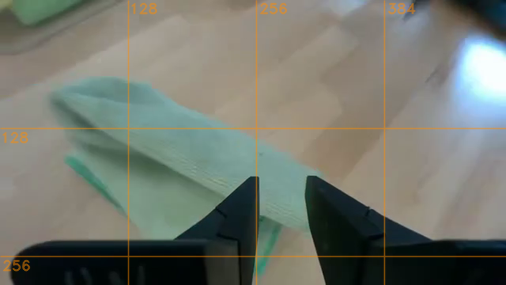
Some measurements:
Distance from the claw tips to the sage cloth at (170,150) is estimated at 111 millimeters.
